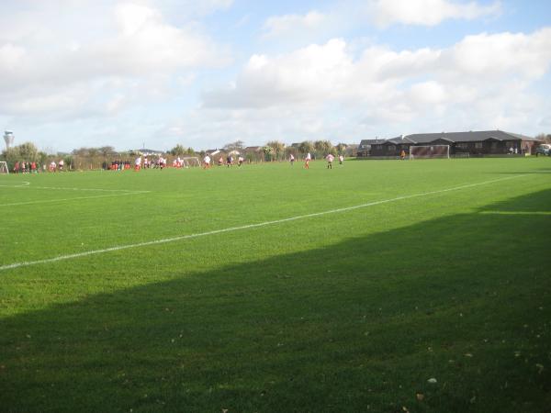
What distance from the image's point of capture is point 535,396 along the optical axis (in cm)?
393

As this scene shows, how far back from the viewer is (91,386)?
421 cm

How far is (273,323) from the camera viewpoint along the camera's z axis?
5.63 meters

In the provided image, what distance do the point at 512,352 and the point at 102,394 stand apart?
352 centimetres

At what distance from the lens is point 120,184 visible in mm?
32875

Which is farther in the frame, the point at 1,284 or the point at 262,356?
the point at 1,284

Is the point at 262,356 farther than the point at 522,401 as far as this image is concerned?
Yes

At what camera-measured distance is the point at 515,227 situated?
1187cm

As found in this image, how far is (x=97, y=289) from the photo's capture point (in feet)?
23.5

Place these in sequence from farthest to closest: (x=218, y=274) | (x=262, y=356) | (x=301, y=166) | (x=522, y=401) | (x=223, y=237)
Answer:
(x=301, y=166) > (x=223, y=237) > (x=218, y=274) > (x=262, y=356) > (x=522, y=401)

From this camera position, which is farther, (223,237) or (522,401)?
(223,237)

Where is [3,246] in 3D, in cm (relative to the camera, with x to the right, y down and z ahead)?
(-558, 82, 1073)

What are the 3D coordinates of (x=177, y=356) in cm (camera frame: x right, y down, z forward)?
(-90, 137, 479)

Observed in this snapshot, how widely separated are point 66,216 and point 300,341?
1280 centimetres

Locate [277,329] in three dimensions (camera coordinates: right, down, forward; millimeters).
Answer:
(24, 1277, 5453)

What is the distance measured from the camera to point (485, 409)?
377 cm

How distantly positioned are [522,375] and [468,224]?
28.7 ft

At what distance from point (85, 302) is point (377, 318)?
3592mm

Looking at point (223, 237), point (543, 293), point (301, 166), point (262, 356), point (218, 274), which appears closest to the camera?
point (262, 356)

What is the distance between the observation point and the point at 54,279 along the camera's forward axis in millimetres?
7773

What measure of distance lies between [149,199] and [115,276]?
13509 millimetres

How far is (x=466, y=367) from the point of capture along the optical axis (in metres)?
4.43

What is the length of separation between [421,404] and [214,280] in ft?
13.8
